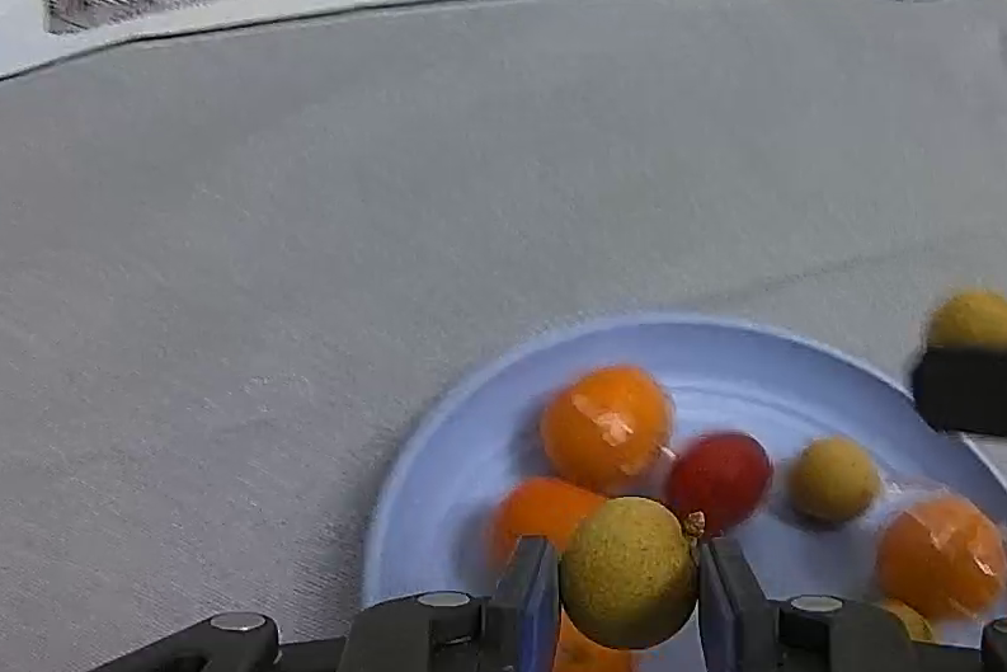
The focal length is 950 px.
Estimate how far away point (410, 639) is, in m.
0.095
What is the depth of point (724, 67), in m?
0.455
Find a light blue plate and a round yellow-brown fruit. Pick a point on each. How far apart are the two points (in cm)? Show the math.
Light blue plate: pixel (457, 449), depth ≈ 25.9 cm
Round yellow-brown fruit: pixel (629, 572), depth ≈ 14.1 cm
Offset in the image plane ≈ 4.9 cm
Depth offset = 25.9 - 14.1 = 11.8 cm
Total distance = √(offset in the image plane² + depth offset²) = √(4.9² + 11.8²) = 12.8 cm
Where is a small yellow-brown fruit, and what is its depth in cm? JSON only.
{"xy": [834, 480], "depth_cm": 28.1}
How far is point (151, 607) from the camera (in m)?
0.222
